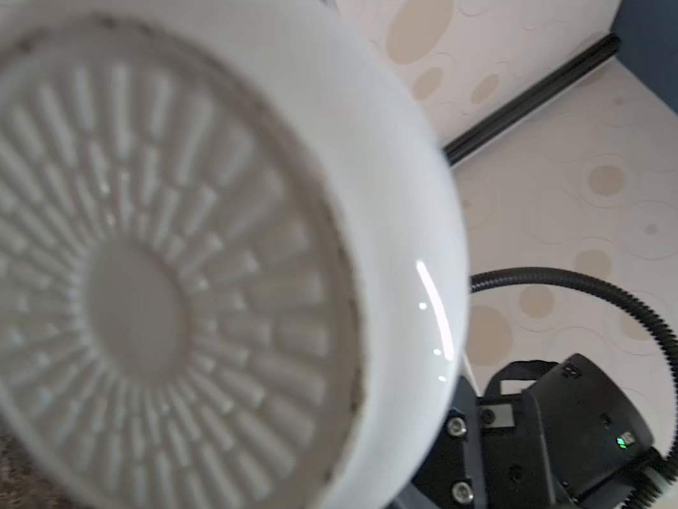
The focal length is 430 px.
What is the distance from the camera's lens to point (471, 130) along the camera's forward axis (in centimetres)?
87.7

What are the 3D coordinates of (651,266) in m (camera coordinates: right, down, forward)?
(0.540, 0.022, 0.753)

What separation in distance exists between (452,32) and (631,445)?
582mm

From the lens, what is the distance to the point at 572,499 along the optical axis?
226 millimetres

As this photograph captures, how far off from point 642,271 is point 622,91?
33.9 centimetres

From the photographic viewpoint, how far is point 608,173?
32.33 inches

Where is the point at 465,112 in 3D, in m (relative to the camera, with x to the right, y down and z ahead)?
(0.234, -0.244, 0.824)

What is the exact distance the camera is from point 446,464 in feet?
0.52

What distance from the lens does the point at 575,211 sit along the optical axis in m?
0.82

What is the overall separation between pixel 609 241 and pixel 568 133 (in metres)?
0.22

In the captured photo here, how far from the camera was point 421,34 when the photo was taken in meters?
0.62

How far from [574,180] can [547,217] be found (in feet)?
0.27

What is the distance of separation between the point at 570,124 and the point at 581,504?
2.640ft

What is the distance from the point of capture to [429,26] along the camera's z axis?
24.28 inches

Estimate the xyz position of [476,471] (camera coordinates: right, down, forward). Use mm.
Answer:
(53, 79, 161)

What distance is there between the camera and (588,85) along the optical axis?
2.899 ft

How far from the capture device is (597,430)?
0.22m
